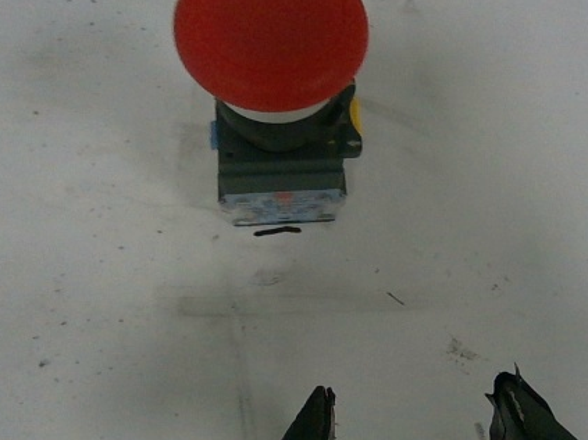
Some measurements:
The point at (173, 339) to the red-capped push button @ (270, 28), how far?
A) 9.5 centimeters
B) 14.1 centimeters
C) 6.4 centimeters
A

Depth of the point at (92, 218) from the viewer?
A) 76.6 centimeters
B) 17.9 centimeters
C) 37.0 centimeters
B

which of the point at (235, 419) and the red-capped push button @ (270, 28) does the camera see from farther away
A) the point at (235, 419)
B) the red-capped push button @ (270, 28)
A

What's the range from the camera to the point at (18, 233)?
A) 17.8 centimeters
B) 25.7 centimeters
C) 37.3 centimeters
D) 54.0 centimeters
A

